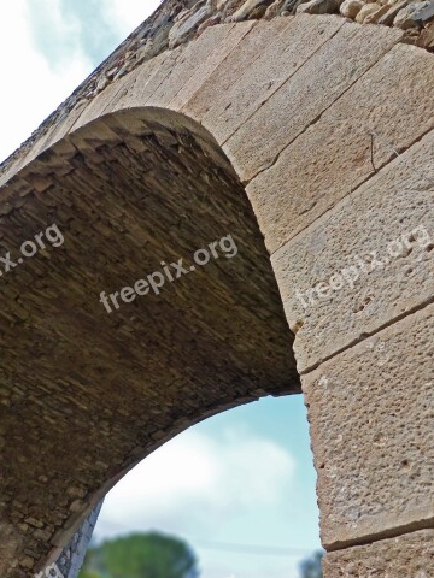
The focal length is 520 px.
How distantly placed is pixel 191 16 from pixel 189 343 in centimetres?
234

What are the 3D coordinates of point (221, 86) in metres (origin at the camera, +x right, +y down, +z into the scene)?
(0.01, -0.73, 1.90)

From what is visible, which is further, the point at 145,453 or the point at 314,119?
the point at 145,453

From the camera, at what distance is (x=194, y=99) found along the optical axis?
1.99 m

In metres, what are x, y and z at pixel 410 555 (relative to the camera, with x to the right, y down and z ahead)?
(0.29, 0.40, 0.78)

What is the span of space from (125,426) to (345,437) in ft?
14.2

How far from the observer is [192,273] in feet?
11.3

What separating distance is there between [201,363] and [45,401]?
152cm

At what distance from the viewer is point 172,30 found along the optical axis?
267 cm

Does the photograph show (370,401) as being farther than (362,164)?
No

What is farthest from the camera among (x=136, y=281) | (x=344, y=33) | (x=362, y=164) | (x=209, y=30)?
(x=136, y=281)

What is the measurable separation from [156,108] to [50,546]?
459 centimetres

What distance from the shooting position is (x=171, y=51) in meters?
2.48

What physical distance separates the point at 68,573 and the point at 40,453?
152 centimetres

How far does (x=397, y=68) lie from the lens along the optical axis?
1.29 meters

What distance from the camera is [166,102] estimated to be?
7.02 feet

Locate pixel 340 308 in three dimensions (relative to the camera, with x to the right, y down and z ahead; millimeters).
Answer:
(254, 41, 1084)

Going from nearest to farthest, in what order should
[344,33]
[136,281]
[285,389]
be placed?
1. [344,33]
2. [136,281]
3. [285,389]

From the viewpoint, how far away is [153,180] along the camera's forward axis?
2.78 m

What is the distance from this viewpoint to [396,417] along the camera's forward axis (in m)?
0.91

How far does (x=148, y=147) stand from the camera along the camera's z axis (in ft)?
8.44

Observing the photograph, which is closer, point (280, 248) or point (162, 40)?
point (280, 248)

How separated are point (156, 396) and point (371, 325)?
388 centimetres
